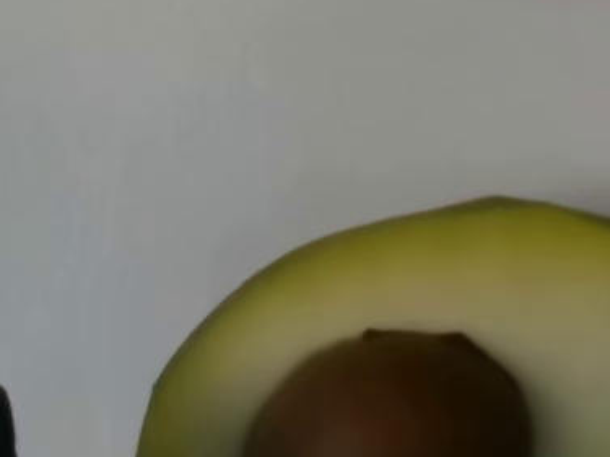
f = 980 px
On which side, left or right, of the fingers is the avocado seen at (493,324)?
right
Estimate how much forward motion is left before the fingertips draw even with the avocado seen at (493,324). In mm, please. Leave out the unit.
15
